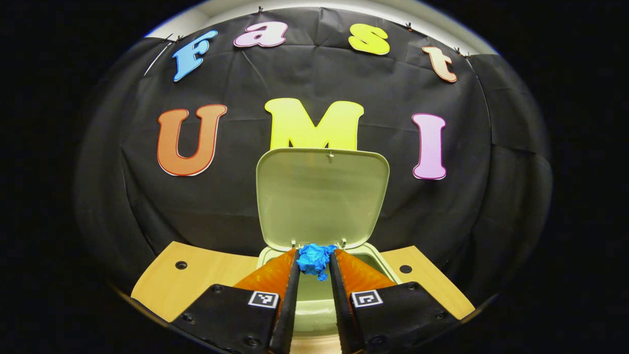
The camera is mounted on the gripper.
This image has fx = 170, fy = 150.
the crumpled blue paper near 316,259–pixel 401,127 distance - 56.4 centimeters
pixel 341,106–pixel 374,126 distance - 13.5 centimeters
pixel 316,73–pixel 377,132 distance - 32.1 centimeters
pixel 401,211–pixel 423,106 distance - 47.7 centimeters
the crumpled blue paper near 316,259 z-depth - 11.8 centimeters
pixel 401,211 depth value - 54.6 centimeters
